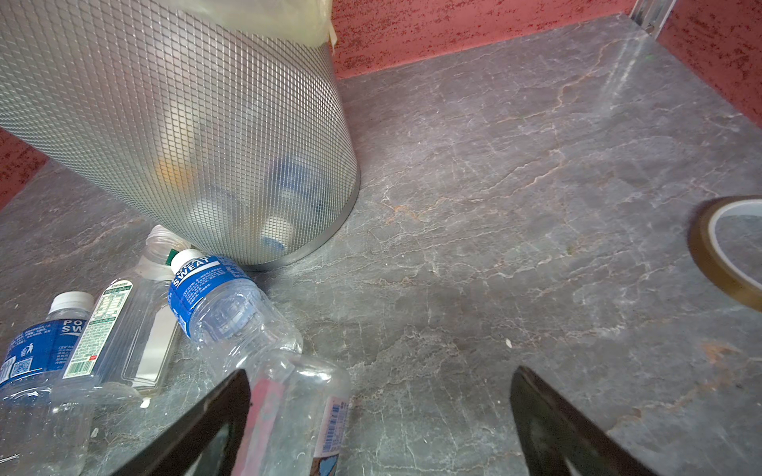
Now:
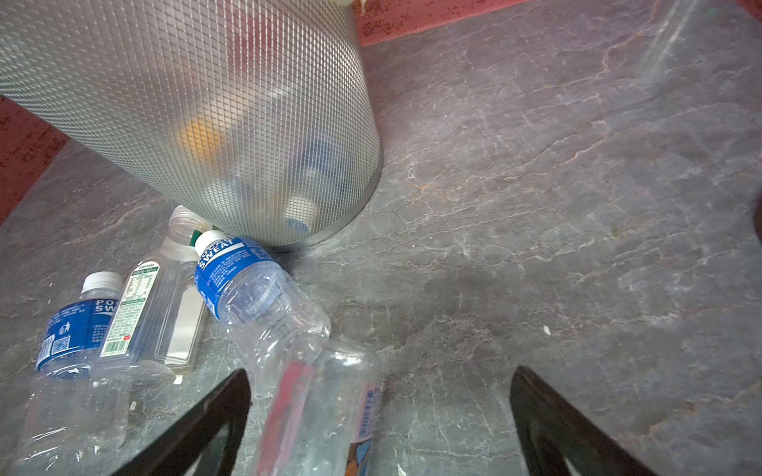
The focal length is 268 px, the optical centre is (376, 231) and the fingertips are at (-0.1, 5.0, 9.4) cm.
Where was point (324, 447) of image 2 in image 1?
[292, 469]
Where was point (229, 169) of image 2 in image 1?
[205, 190]
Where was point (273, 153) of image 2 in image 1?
[248, 175]
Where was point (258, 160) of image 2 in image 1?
[234, 182]
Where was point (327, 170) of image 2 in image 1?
[302, 192]
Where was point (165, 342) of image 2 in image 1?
[133, 364]
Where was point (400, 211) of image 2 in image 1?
[375, 231]
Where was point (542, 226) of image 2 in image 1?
[504, 245]
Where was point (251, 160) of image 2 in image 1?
[227, 181]
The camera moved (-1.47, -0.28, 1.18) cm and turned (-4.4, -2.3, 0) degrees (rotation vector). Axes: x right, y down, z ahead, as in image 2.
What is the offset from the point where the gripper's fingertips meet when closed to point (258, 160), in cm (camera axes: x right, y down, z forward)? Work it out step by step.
In image 1: (234, 182)
Lens distortion: small
Without the rotation = (234, 182) rotated by (4.4, 2.3, 0) degrees = (245, 162)
Disparity in x = 245 − 258 = -13 px
Pixels from centre = 245 − 376 = -131 px
Depth = (focal length × move right − pixels from centre × move ahead) / disparity = (268 × (-1.47) − (-131) × 1.18) / (-13) = (-393.96 − (-154.58)) / (-13) = -239.38 / (-13) = 18.4 cm
Right of the camera ≈ -8.1 cm
Down from the camera ≈ -4.5 cm
From the fingertips = (right, down, depth) − fingertips = (-8.1, -4.5, 18.4) − (-0.1, 5.0, 9.4) = (-8.0, -9.5, 9.0) cm
Is that point where the fingertips would close? no
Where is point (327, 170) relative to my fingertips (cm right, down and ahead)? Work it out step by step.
In image 1: (302, 192)
Lens distortion: small
Without the rotation = (302, 192) rotated by (4.4, 2.3, 0) degrees = (313, 171)
Disparity in x = 313 − 327 = -14 px
Pixels from centre = 313 − 376 = -63 px
Depth = (focal length × move right − pixels from centre × move ahead) / disparity = (268 × (-1.47) − (-63) × 1.18) / (-14) = (-393.96 − (-74.34)) / (-14) = -319.62 / (-14) = 22.8 cm
Right of the camera ≈ -4.2 cm
Down from the camera ≈ -4.9 cm
From the fingertips = (right, down, depth) − fingertips = (-4.2, -4.9, 22.8) − (-0.1, 5.0, 9.4) = (-4.1, -9.9, 13.4) cm
Is that point where the fingertips would close? no
